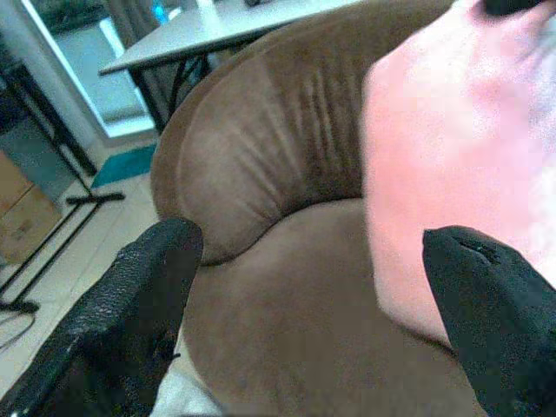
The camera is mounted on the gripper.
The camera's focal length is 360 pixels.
> hey which is further back, the spot at pixel (316,266) or the pink pillow @ (451,165)
A: the spot at pixel (316,266)
B: the pink pillow @ (451,165)
A
> hey which is further back, the spot at pixel (214,271) or the spot at pixel (178,314)
A: the spot at pixel (214,271)
B: the spot at pixel (178,314)
A
> hey which is further back, the spot at pixel (204,29) or the spot at pixel (327,22)
A: the spot at pixel (204,29)
B: the spot at pixel (327,22)
A
